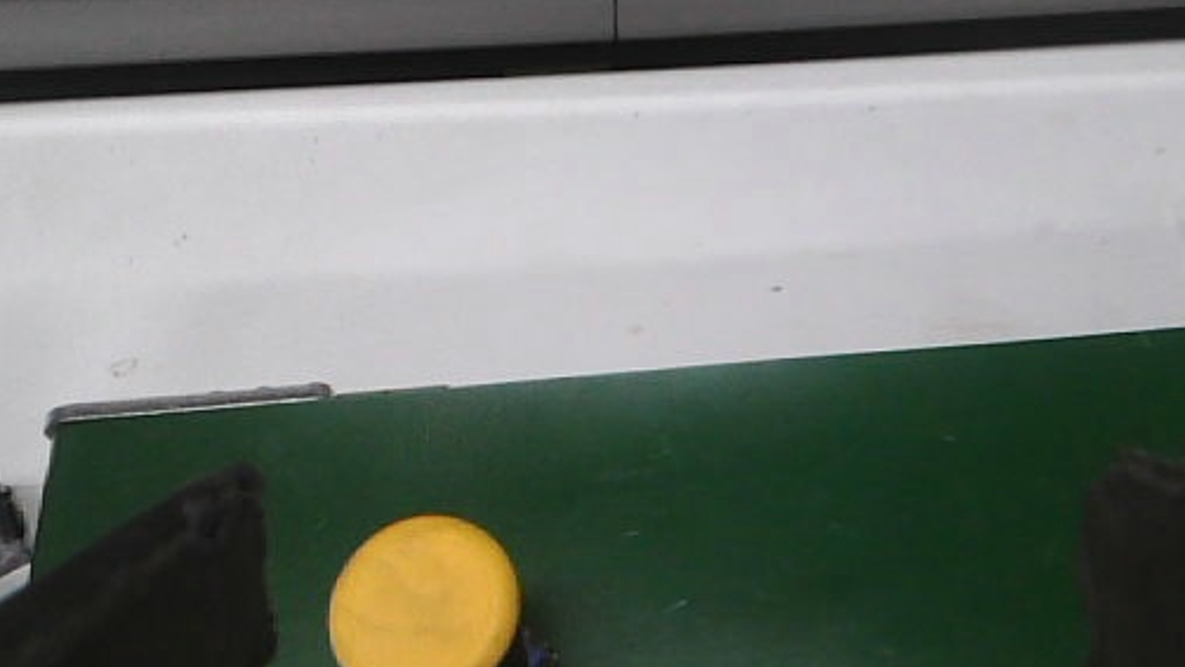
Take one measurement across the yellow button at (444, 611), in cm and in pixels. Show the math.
Real span ~ 3.8 cm
Edge pixels: (330, 611), (519, 611)
Span in the image = 519 - 330 = 189 px
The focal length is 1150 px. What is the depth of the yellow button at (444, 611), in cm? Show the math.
Depth = focal length * real span / span in the image = 1150 * 3.8 / 189 = 23.1 cm
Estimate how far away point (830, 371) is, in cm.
33.4
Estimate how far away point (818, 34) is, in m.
0.48
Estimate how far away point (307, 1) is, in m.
0.43
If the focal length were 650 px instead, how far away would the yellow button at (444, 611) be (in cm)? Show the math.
Depth = focal length * real span / span in the image = 650 * 3.8 / 189 = 13.1 cm
